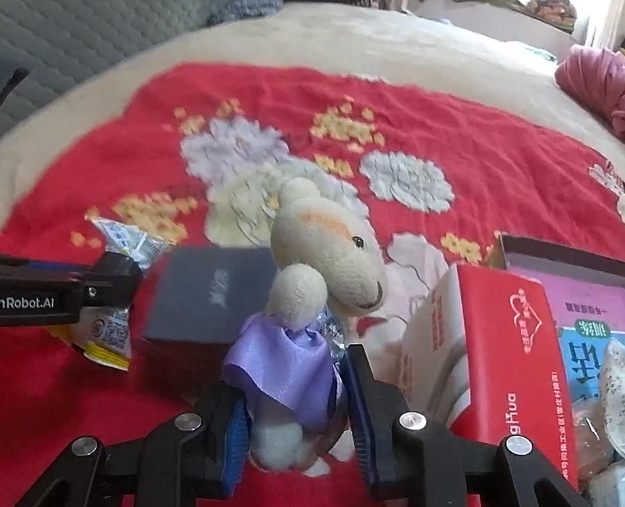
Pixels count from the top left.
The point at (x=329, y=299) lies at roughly 11 centimeters from the camera.
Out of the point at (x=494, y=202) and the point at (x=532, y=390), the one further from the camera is the point at (x=494, y=202).
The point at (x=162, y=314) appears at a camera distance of 18 centimeters.
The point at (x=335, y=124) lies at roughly 46 centimeters from the camera.
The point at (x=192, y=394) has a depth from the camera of 20 centimeters.
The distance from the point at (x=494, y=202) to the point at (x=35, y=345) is 48 centimeters.
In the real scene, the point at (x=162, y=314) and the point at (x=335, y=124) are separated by 36 centimeters, point to point.
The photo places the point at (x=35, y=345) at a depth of 21 centimeters.
